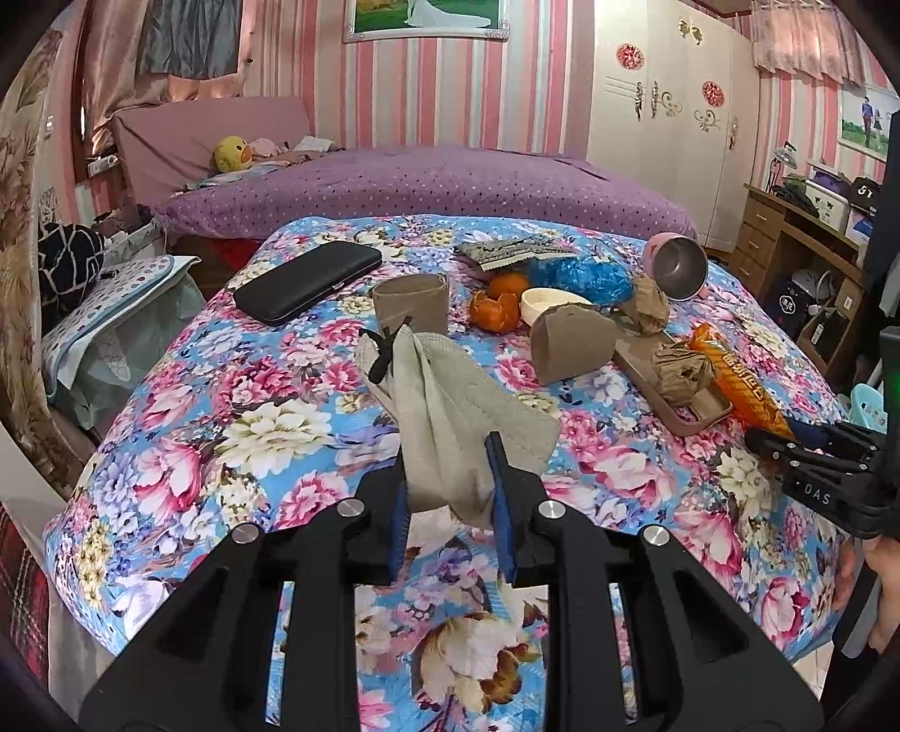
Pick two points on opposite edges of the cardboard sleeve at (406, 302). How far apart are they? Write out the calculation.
Actual span ≈ 4.8 cm
Edge pixels: (372, 301), (448, 304)
Apparent span = √((448 - 372)² + (304 - 301)²) = 76 px
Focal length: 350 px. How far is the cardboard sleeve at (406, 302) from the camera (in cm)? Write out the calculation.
Depth = focal length × actual span / apparent span = 350 × 4.8 / 76 = 22.1 cm
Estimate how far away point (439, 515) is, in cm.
15.0
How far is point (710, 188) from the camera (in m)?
1.892
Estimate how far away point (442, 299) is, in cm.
22.0
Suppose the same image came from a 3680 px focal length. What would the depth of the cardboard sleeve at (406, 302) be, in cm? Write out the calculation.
Depth = focal length × actual span / apparent span = 3680 × 4.8 / 76 = 232.4 cm
